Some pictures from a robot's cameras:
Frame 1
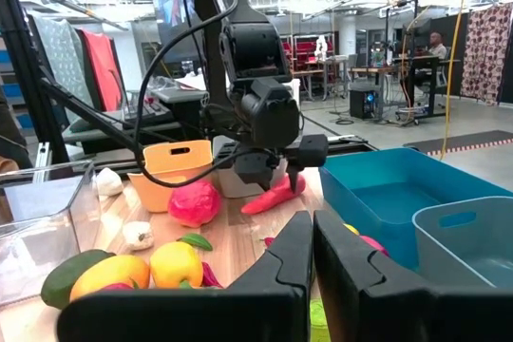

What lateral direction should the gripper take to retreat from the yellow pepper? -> Right
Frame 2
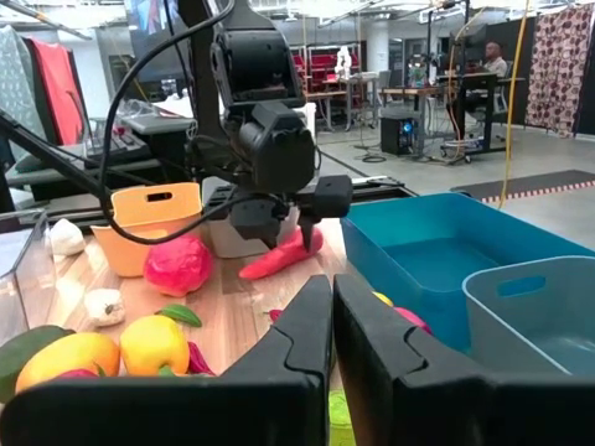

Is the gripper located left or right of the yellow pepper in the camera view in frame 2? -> Right
